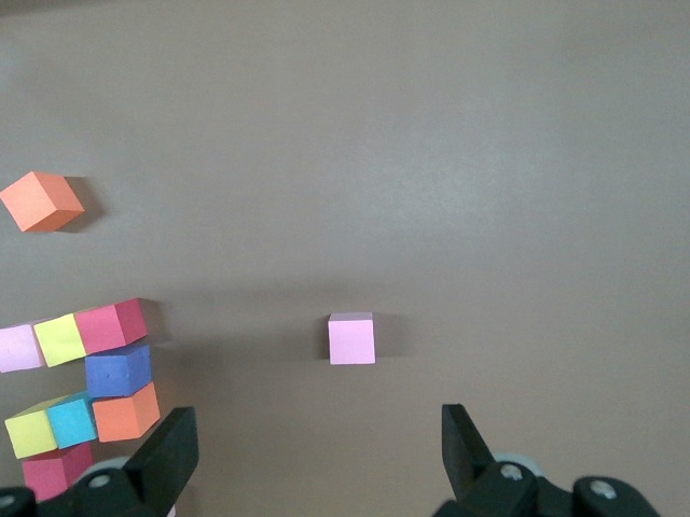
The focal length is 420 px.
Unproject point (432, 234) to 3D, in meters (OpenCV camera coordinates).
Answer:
(0.123, -0.037, 0.601)

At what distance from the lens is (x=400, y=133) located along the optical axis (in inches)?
23.34

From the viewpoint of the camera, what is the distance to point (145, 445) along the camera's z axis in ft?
0.425

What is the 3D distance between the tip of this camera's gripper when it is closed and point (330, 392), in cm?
48.3

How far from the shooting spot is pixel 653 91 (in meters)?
0.568

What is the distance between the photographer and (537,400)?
0.611m

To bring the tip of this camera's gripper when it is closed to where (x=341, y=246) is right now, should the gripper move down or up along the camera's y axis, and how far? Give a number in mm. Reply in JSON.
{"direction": "up", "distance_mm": 80}

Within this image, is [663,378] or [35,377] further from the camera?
[35,377]

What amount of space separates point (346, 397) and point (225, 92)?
484 millimetres

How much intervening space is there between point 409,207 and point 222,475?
50.2cm

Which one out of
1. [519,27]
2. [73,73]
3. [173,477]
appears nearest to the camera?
[173,477]

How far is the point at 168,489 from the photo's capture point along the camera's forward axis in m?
0.125

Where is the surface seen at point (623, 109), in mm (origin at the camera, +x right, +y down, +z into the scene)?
(383, -209, 572)

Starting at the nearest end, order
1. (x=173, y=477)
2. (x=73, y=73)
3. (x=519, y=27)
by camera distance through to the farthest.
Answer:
(x=173, y=477) < (x=519, y=27) < (x=73, y=73)

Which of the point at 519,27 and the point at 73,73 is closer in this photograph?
the point at 519,27

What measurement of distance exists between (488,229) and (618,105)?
245 millimetres

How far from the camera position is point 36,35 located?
2.005 ft

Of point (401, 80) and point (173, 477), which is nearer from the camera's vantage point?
point (173, 477)

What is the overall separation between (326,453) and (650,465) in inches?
18.85

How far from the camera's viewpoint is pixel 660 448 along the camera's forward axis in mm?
606

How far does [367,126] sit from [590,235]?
1.158ft

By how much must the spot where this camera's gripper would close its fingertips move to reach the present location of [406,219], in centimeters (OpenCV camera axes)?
(9.6, -11.9, 43.8)

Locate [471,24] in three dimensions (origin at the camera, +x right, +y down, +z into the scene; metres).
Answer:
(0.173, -0.329, 0.575)

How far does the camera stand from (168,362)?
63.7 cm

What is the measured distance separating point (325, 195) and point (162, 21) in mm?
347

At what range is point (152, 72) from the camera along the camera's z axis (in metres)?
0.606

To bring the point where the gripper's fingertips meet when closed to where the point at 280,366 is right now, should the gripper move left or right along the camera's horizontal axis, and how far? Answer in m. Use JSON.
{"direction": "left", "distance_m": 0.089}
